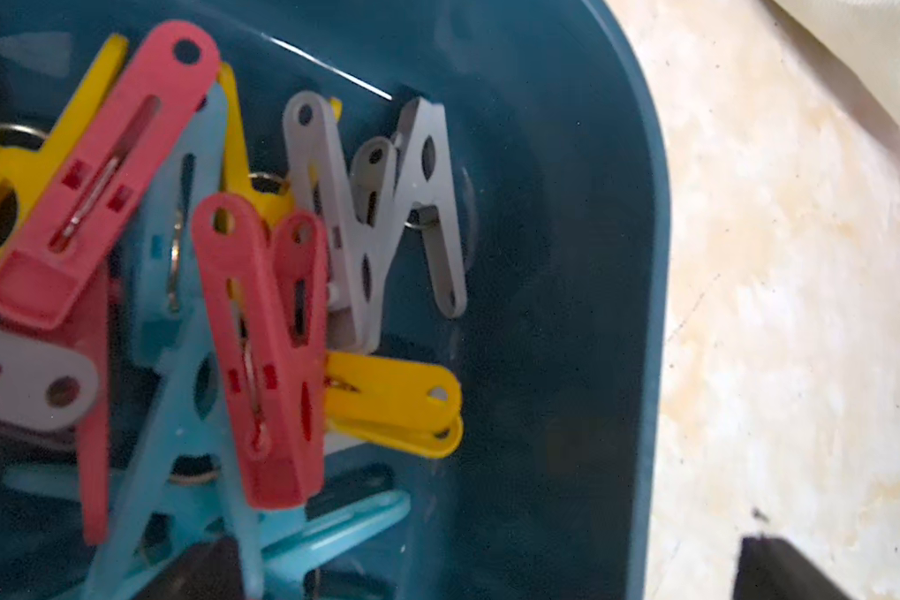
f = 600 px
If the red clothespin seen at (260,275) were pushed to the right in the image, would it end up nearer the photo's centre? Yes.
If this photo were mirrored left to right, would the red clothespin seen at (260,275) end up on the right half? Yes.
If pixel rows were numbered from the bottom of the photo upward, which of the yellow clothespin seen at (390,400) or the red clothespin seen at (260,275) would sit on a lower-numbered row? The yellow clothespin.
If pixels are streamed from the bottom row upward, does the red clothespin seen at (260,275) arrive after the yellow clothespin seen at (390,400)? Yes.
